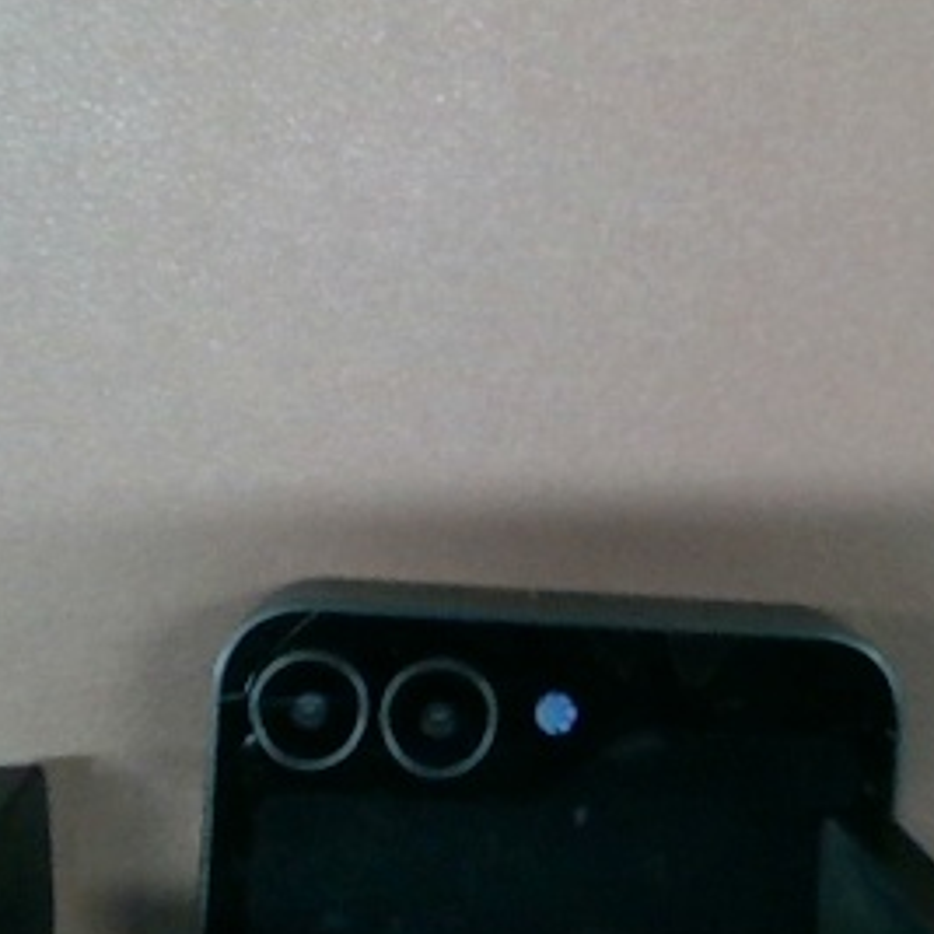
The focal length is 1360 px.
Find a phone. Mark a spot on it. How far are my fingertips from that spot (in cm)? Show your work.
Where the fingertips would meet: at (458, 809), depth: about 16.4 cm
Phone: at (512, 827), depth: about 13.6 cm
Forward = object depth - fingertip depth = 13.6 - 16.4 = -2.8 cm
Right of the fingertips: about 0.7 cm
Down from the fingertips: about -0.8 cm
Total distance = sqrt(forward^2 + right^2 + down^2) = sqrt((-2.8)^2 + 0.7^2 + (-0.8)^2) = 3.0 cm
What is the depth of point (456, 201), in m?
0.153
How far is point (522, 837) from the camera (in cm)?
13.6
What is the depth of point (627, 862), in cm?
13.6
